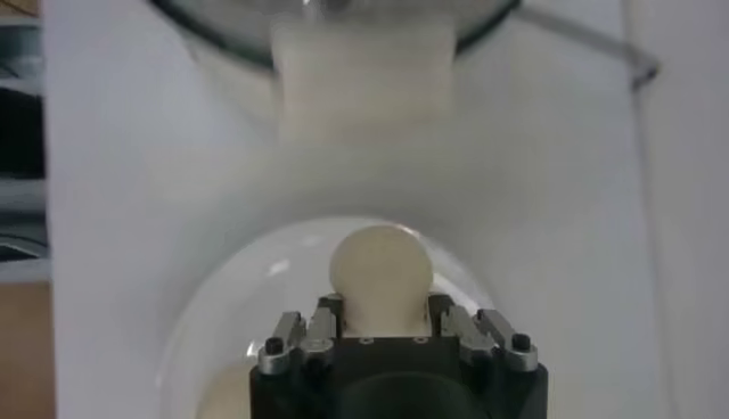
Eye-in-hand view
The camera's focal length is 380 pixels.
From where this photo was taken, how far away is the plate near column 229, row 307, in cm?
32.9 cm
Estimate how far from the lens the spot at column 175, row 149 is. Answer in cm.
34.4 cm
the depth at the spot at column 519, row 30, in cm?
39.7 cm
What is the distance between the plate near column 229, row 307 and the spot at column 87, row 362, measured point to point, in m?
0.131 m
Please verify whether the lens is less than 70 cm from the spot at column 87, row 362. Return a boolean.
True
